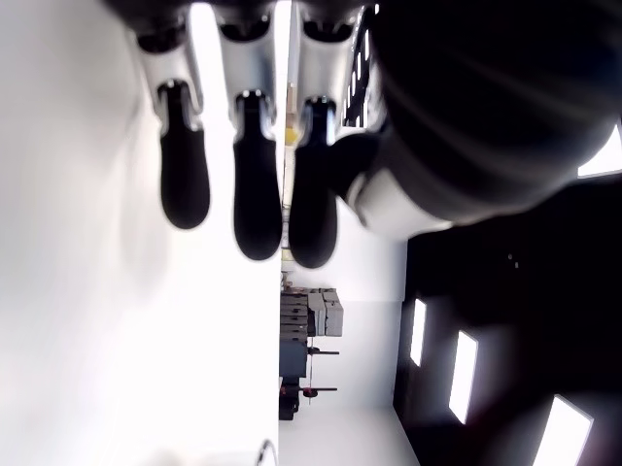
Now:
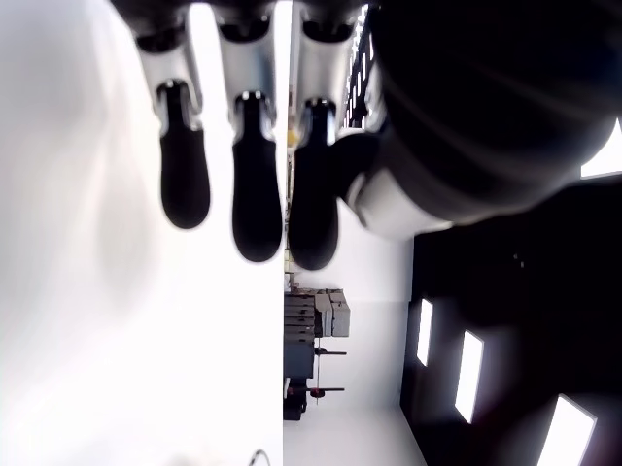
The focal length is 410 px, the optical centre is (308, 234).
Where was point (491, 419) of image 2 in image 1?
[485, 419]
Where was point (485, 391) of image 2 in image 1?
[480, 391]
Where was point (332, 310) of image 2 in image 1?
[325, 309]
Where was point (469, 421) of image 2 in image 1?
[463, 422]
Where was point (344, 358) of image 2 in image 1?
[337, 358]
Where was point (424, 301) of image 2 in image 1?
[417, 301]
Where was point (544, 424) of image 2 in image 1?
[540, 424]
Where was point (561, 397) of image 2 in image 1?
[557, 397]
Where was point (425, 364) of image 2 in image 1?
[418, 364]
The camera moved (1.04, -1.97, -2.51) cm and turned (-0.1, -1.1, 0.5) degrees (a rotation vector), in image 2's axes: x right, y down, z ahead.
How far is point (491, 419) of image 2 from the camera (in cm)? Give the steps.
Same point in image 1: (485, 419)
Lens distortion: too large to triangulate
Estimated depth: about 252.8 cm
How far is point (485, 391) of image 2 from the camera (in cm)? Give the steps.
Same point in image 1: (480, 391)
Lens distortion: too large to triangulate
Estimated depth: about 269.4 cm
